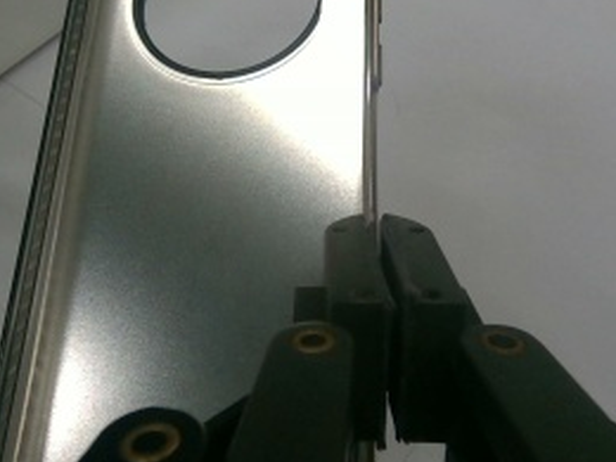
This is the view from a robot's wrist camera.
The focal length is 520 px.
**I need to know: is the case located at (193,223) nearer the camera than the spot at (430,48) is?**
Yes

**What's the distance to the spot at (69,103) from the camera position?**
Approx. 11.2 centimetres

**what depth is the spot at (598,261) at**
Approx. 21.3 centimetres

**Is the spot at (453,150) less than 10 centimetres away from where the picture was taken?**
No

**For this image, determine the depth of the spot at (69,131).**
Approx. 10.9 centimetres

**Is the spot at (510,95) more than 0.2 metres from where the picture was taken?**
Yes

